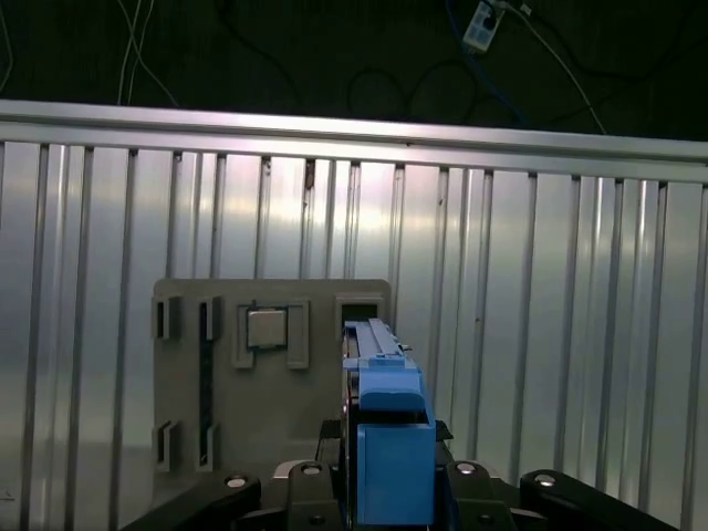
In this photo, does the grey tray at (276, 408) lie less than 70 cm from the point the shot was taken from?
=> yep
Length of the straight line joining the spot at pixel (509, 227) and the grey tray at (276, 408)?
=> It comes to 263 mm.
